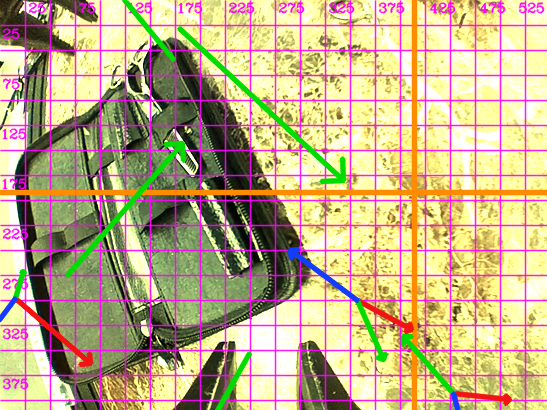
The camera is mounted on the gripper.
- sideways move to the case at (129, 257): left by 9.5 cm
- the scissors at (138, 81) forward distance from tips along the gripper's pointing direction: 17.5 cm
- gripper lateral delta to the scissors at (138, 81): left by 10.8 cm
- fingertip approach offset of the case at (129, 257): 8.9 cm
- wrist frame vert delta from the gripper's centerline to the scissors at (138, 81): up by 8.9 cm
